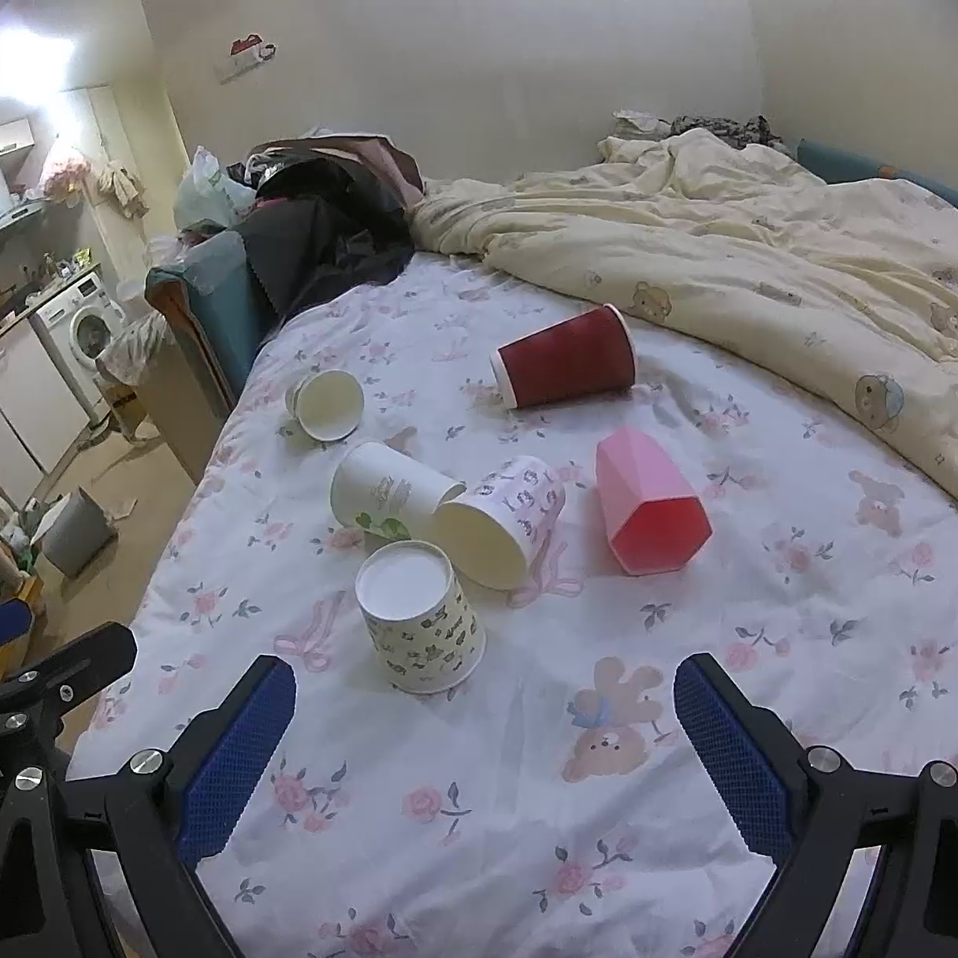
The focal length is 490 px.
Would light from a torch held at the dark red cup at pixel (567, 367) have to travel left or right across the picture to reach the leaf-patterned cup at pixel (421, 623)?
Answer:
left
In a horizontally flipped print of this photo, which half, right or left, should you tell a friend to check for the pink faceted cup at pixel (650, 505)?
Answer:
left
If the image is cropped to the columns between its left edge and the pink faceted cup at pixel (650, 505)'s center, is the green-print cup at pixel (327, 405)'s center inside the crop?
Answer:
yes
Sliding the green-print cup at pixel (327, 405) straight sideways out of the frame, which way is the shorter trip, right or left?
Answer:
left
